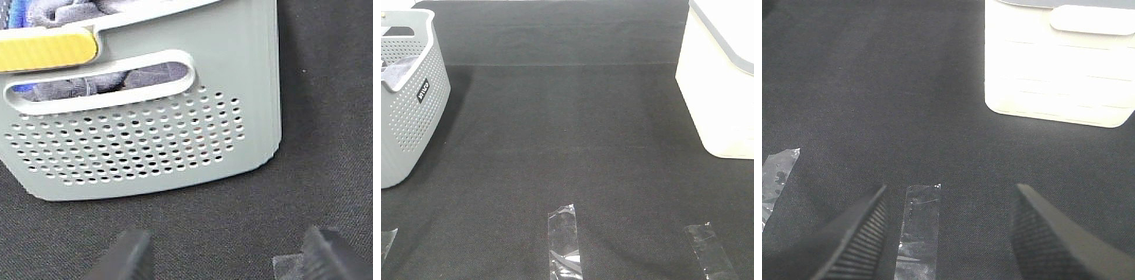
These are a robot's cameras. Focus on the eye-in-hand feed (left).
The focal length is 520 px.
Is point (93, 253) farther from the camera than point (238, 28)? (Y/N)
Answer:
Y
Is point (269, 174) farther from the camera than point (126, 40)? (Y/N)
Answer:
Y
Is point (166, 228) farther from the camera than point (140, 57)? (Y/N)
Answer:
Y
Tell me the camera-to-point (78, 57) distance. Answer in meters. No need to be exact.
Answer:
0.30 meters
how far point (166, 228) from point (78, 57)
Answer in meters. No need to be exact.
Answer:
0.17 meters
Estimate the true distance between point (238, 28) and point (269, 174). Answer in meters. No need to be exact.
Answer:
0.16 meters
